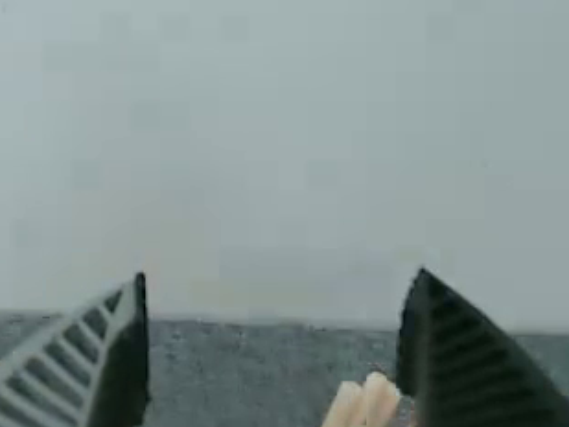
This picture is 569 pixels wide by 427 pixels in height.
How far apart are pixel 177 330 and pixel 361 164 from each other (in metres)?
0.14

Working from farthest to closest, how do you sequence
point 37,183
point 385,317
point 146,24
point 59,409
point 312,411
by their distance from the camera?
point 385,317 > point 312,411 > point 37,183 > point 146,24 > point 59,409

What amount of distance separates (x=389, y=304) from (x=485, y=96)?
146 mm

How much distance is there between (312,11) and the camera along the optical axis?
0.37m

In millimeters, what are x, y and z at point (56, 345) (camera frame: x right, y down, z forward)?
(-30, 17, 107)

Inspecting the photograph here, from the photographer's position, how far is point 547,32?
1.332 ft

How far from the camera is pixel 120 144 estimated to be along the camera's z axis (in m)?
0.39

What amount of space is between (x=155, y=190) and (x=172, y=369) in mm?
104

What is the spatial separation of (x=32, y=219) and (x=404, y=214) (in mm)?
199

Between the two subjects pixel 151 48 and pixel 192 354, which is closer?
pixel 151 48

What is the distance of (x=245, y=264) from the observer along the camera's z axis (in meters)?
0.46

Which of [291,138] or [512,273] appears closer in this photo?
[291,138]

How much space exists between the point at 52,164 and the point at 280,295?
15.9 cm

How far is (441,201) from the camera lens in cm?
46.2

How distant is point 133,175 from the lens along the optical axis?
39.9 centimetres

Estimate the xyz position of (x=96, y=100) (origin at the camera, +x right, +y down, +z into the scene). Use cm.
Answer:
(-8.5, -5.1, 36.7)

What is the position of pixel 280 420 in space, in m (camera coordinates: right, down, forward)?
(-0.002, 0.109, 0.447)

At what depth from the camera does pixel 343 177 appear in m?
0.44

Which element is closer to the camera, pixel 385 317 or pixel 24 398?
pixel 24 398

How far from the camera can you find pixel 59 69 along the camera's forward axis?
0.35 m

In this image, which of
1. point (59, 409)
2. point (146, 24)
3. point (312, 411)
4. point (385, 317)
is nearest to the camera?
point (59, 409)

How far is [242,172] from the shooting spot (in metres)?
0.42

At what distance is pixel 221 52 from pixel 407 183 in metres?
0.13
